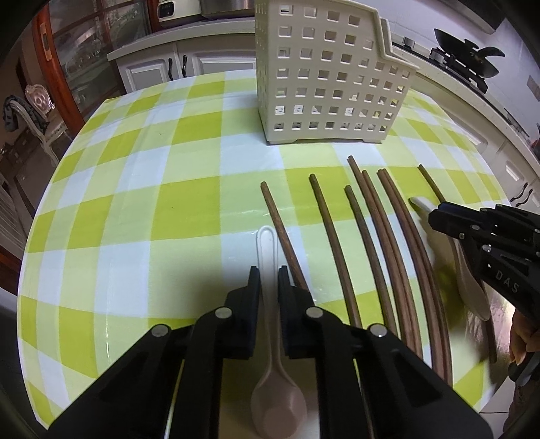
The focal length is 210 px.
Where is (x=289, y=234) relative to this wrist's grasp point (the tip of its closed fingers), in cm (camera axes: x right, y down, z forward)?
(1.5, -2.6, 1.8)

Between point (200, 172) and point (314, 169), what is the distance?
102 mm

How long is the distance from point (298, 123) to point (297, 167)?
0.042m

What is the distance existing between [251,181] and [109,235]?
0.444ft

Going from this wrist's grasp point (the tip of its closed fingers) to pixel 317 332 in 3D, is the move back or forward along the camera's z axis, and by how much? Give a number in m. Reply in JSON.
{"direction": "back", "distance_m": 0.062}

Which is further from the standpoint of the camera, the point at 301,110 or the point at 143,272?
the point at 301,110

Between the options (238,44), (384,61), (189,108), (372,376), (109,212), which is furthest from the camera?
(238,44)

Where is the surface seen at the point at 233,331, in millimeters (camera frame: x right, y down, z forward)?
(-14, 41, 71)

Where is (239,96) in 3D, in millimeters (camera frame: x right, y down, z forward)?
(-43, -178, 254)

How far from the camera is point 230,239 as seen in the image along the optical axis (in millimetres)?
145

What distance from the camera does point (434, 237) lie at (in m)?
0.149

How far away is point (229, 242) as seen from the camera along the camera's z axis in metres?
0.144

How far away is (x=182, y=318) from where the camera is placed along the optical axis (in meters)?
0.116

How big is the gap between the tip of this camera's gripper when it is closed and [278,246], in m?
0.023

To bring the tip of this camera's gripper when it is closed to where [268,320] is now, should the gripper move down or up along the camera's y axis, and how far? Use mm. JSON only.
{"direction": "down", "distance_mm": 23}

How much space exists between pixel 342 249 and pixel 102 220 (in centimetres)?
21.1

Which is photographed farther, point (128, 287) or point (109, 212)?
point (109, 212)

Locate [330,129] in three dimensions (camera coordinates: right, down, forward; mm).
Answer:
(60, -92, 186)

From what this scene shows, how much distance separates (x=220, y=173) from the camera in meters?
0.177

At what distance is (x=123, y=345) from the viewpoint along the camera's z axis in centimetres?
10.1

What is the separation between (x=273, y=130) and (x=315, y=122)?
0.135 ft

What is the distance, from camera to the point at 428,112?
0.293 metres

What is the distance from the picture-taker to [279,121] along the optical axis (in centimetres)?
17.1

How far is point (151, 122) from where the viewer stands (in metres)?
0.227

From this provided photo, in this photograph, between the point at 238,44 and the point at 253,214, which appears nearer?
the point at 253,214

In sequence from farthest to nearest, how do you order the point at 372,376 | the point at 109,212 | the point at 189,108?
1. the point at 189,108
2. the point at 109,212
3. the point at 372,376
